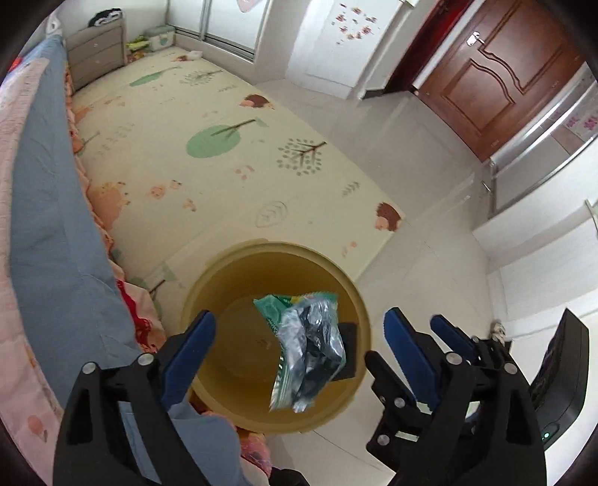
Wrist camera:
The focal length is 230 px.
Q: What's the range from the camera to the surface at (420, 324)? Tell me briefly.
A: 70.2 centimeters, roughly.
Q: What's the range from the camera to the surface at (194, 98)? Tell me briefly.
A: 77.8 centimeters, roughly.
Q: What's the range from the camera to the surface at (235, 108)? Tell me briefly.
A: 81.1 centimeters, roughly.
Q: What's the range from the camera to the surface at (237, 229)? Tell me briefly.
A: 61.9 centimeters, roughly.
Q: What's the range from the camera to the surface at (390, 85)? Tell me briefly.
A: 126.2 centimeters, roughly.
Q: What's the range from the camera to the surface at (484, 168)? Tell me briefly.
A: 147.6 centimeters, roughly.
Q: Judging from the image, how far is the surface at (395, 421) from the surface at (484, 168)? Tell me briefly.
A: It's about 226.2 centimeters.
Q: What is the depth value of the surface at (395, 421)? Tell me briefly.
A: The surface at (395, 421) sits about 9.7 centimeters away.
